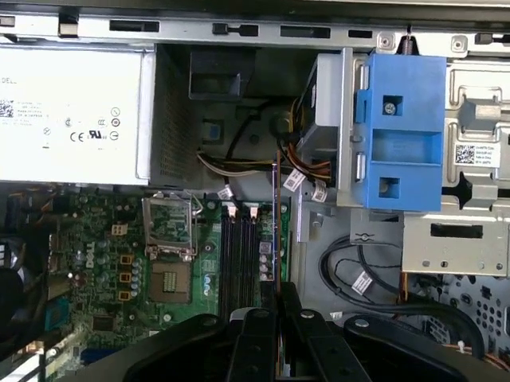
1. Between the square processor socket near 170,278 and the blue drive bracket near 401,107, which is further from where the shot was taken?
the square processor socket
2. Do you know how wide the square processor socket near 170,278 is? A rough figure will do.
around 0.04 meters
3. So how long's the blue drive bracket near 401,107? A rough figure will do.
around 0.08 meters
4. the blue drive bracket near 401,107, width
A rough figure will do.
around 0.04 meters
